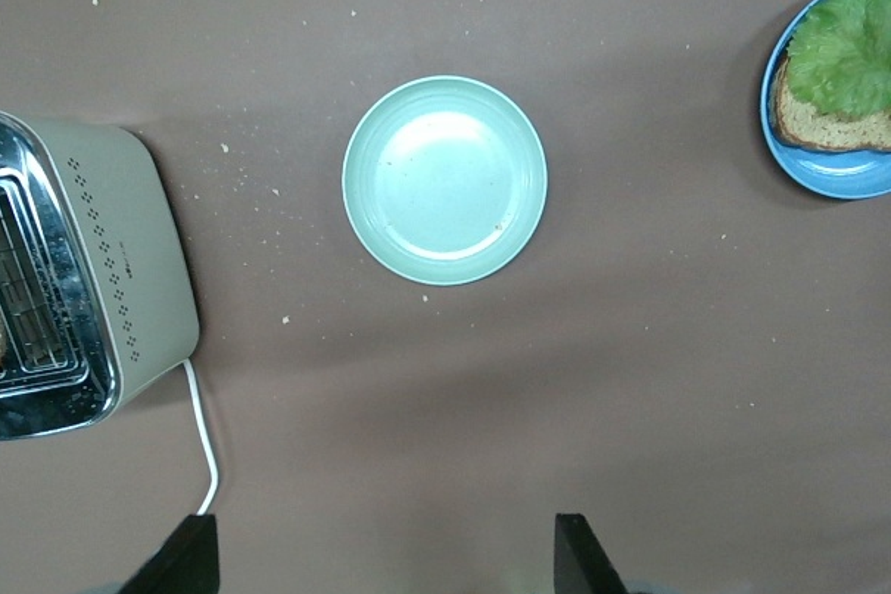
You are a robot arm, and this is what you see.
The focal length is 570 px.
- The toaster would end up on which side, left or right, if the picture were turned through 180°?
[1] right
[2] left
- [1]
- Would turning the camera right swing it away from or toward the toaster?
[1] away from
[2] toward
- [1]
